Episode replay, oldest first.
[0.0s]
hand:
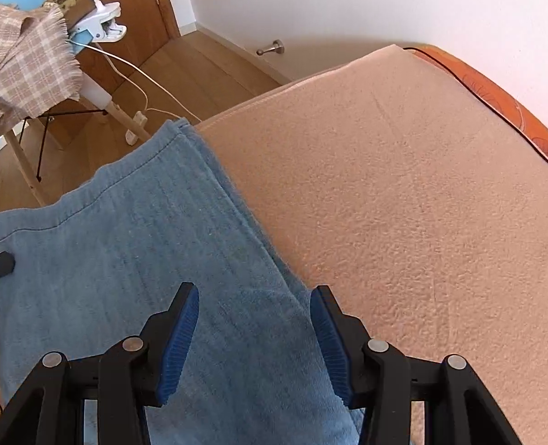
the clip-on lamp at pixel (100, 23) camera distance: 12.6 inches
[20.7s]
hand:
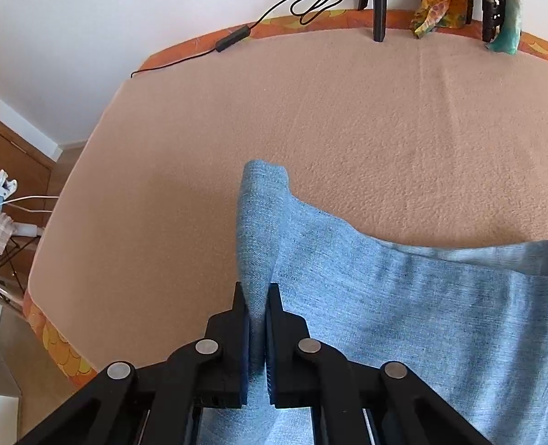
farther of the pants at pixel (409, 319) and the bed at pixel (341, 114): the bed
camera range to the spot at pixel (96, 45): 19.8 inches
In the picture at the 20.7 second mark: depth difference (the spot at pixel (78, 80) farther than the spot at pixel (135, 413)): 23.8 inches
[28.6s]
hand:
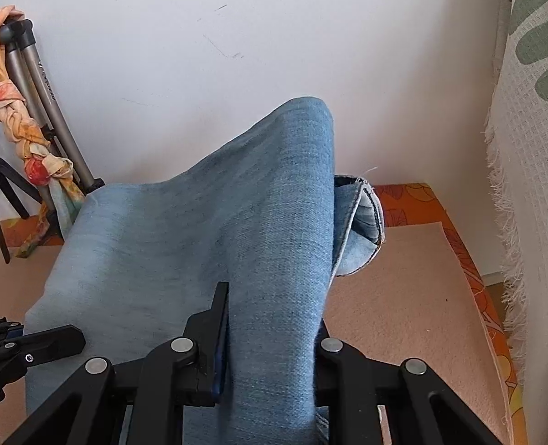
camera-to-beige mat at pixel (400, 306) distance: 9.4 inches
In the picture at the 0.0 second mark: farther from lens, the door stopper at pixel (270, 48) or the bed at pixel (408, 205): the door stopper
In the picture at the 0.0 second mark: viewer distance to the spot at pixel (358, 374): 2.8 inches
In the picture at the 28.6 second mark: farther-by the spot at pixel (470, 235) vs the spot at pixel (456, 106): 6.6 inches
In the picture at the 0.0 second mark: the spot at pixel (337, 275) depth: 6.5 inches
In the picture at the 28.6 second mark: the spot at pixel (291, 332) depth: 3.2 inches
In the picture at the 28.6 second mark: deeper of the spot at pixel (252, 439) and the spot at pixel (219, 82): the spot at pixel (219, 82)
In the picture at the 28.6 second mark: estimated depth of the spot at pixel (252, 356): 3.2 inches
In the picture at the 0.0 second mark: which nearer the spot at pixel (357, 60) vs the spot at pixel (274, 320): the spot at pixel (274, 320)
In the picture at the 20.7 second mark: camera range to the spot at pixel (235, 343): 3.2 inches
